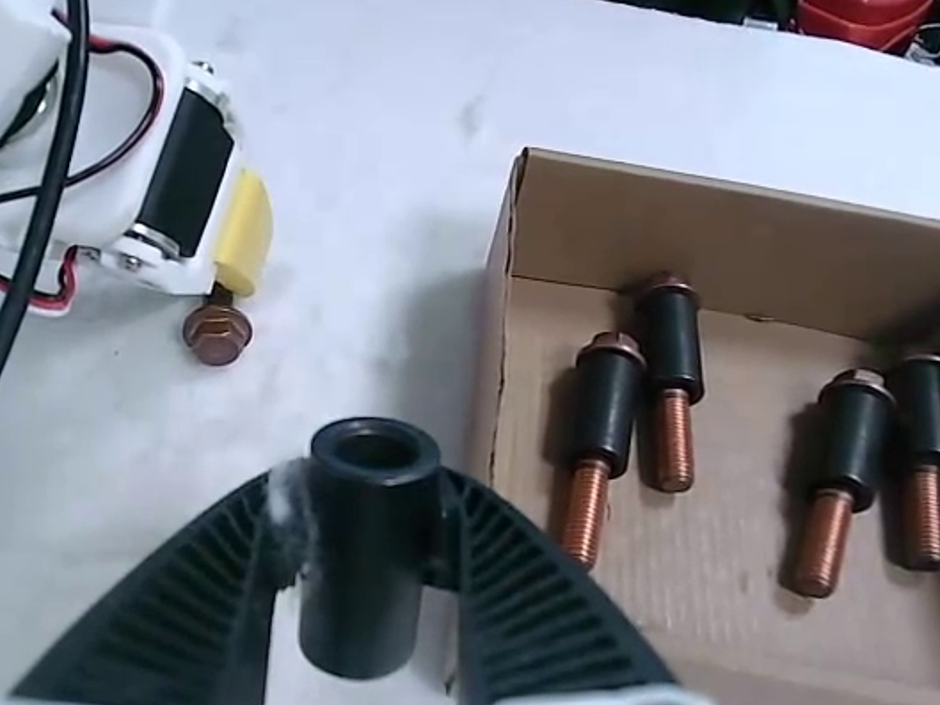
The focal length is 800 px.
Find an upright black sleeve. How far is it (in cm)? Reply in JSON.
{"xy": [375, 530], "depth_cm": 11.5}
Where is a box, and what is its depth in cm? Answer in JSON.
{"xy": [702, 228], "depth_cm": 24.5}
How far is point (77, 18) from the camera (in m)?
0.15
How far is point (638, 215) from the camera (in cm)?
24.6
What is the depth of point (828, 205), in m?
0.23
